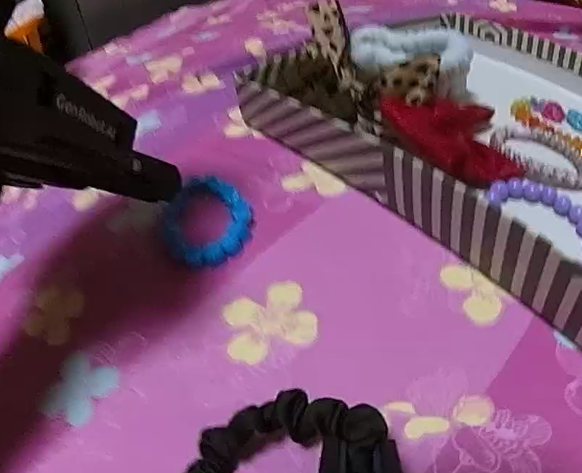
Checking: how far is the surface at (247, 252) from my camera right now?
20.6 cm
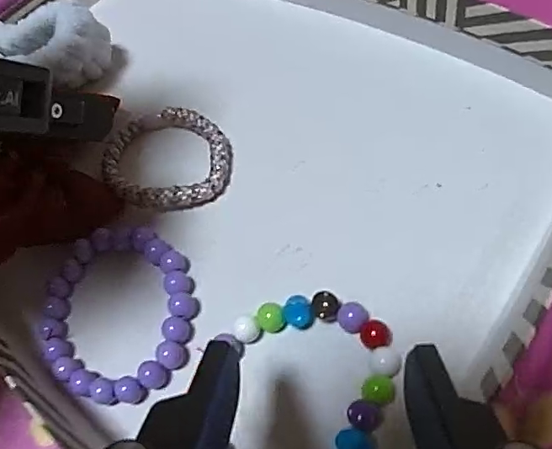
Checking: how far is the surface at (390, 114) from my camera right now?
21.3 cm
